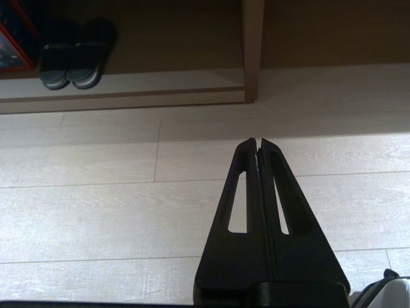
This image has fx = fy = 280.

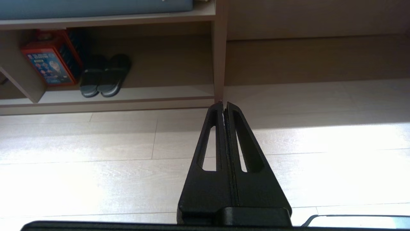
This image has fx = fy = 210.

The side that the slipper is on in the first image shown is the left.
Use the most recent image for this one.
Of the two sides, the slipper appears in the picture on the left.
